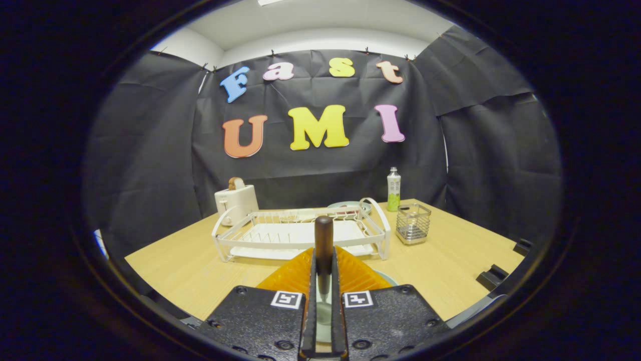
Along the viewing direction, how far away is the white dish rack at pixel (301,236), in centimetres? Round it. 46 cm
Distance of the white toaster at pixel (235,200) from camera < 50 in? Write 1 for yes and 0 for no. 1
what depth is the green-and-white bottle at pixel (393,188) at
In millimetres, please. 659 mm
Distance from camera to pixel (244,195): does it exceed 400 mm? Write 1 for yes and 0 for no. 1
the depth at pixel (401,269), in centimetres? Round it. 26 cm
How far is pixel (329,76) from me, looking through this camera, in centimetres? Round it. 88 cm
